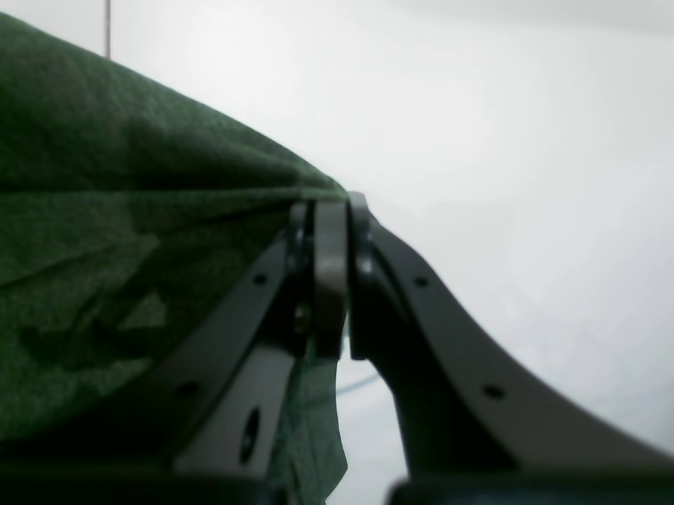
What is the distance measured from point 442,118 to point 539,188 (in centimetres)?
6.9

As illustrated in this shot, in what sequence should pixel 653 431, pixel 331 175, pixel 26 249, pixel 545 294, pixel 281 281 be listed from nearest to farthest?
pixel 281 281
pixel 26 249
pixel 331 175
pixel 545 294
pixel 653 431

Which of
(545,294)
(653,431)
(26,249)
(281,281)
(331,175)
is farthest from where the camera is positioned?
(653,431)

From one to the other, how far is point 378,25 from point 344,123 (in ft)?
0.127

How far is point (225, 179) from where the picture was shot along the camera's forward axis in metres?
0.130

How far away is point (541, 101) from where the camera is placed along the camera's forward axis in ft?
0.591

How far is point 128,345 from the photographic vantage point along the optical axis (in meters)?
0.140

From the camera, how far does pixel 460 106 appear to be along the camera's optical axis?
0.170 meters

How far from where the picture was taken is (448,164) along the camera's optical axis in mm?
178

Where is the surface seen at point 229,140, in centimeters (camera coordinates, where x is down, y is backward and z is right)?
(-3.7, -12.8, -3.6)

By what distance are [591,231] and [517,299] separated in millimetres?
57

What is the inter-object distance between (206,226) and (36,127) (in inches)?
2.15

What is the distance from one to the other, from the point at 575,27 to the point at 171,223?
0.193 metres

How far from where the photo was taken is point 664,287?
0.836ft

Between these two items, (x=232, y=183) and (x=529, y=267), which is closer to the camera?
(x=232, y=183)

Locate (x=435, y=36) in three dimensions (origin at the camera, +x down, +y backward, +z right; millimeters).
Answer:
(-88, -156, 40)

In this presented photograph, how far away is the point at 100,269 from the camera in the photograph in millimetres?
129

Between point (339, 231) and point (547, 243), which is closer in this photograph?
point (339, 231)

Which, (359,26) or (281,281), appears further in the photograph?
(359,26)

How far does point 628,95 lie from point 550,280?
0.339ft

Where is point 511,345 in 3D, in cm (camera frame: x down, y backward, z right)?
(5.6, -23.2, 10.5)

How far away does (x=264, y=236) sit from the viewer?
13.8 centimetres

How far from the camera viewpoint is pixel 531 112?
0.592 ft
